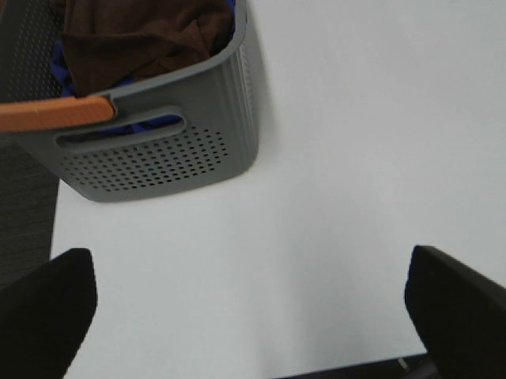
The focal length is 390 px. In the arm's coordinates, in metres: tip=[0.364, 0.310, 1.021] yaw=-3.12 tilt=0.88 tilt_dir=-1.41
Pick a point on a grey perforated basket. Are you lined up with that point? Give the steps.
Grey perforated basket: at (159, 158)
Where the gripper would land if it went straight down: (293, 353)
Offset right in the image ~ -0.125 m
Offset up in the image ~ 0.176 m
Image right, in the arm's axes = (cos(yaw), sin(yaw)) = (cos(-3.12), sin(-3.12)) = (-1.000, -0.022)
Image up, in the arm's axes = (-sin(yaw), cos(yaw)) = (0.022, -1.000)
Move = offset right * image right + offset up * image up = -0.125 * (-1.000, -0.022) + 0.176 * (0.022, -1.000) = (0.129, -0.173) m
Target = tip + move = (0.364, 0.310) + (0.129, -0.173) = (0.493, 0.137) m
Distance to move = sqrt(0.129**2 + (-0.173)**2) = 0.216 m
Lined up (within 0.02 m)? 0.216 >= 0.02, so no
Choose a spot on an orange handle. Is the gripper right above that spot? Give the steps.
Orange handle: at (51, 114)
Where the gripper would land if it went straight down: (293, 353)
Offset right in the image ~ -0.177 m
Offset up in the image ~ 0.162 m
Image right, in the arm's axes = (cos(yaw), sin(yaw)) = (cos(-3.12), sin(-3.12)) = (-1.000, -0.022)
Image up, in the arm's axes = (-sin(yaw), cos(yaw)) = (0.022, -1.000)
Move = offset right * image right + offset up * image up = -0.177 * (-1.000, -0.022) + 0.162 * (0.022, -1.000) = (0.181, -0.158) m
Target = tip + move = (0.364, 0.310) + (0.181, -0.158) = (0.545, 0.152) m
Distance to move = sqrt(0.181**2 + (-0.158)**2) = 0.240 m
Lined up (within 0.02 m)? 0.240 >= 0.02, so no
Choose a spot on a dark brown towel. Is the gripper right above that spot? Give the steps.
Dark brown towel: at (139, 35)
Where the gripper would land if it went straight down: (293, 353)
Offset right in the image ~ -0.152 m
Offset up in the image ~ 0.318 m
Image right, in the arm's axes = (cos(yaw), sin(yaw)) = (cos(-3.12), sin(-3.12)) = (-1.000, -0.022)
Image up, in the arm's axes = (-sin(yaw), cos(yaw)) = (0.022, -1.000)
Move = offset right * image right + offset up * image up = -0.152 * (-1.000, -0.022) + 0.318 * (0.022, -1.000) = (0.159, -0.315) m
Target = tip + move = (0.364, 0.310) + (0.159, -0.315) = (0.523, -0.005) m
Distance to move = sqrt(0.159**2 + (-0.315)**2) = 0.353 m
Lined up (within 0.02 m)? 0.353 >= 0.02, so no
